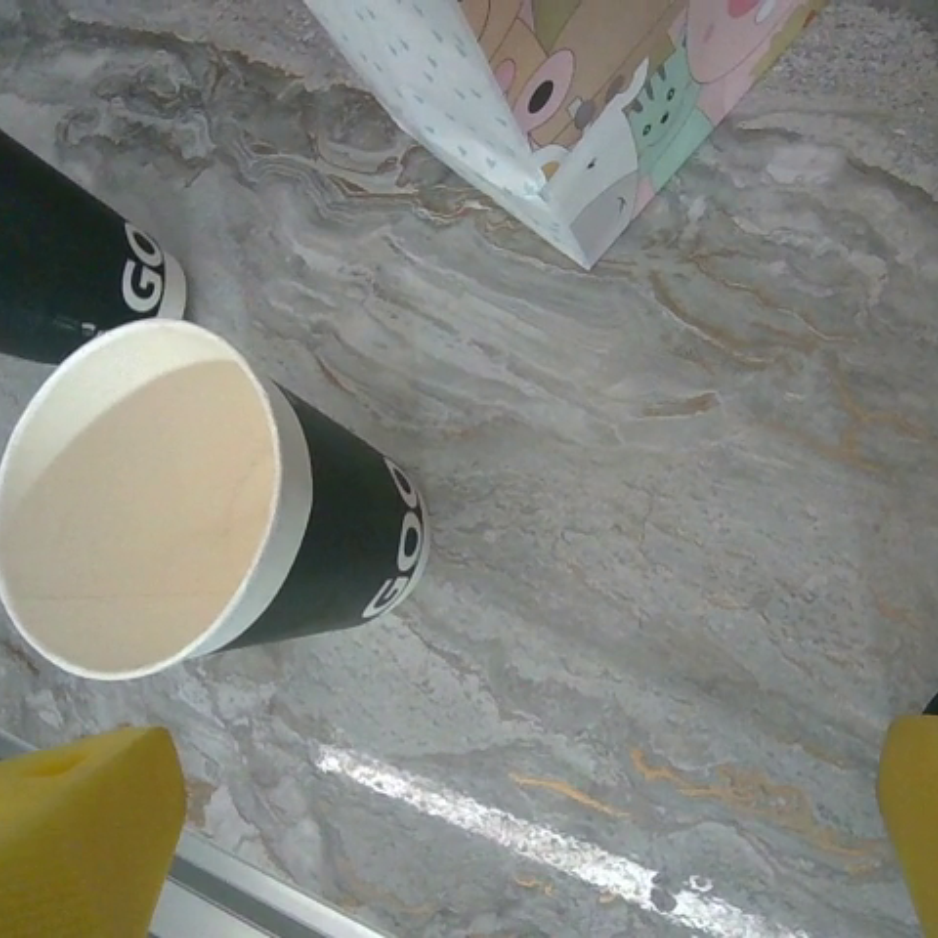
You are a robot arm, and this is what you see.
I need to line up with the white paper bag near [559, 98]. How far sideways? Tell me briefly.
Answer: 0.9 centimeters right, roughly.
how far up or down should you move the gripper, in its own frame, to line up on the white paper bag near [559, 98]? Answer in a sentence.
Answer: Move the gripper 7.5 centimeters up.
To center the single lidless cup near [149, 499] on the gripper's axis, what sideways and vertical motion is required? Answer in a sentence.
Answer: Move 10.7 centimeters left and 2.9 centimeters down.
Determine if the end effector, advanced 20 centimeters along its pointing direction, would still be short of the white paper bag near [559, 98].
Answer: no
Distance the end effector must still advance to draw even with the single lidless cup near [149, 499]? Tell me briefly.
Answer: 12.4 centimeters or so.
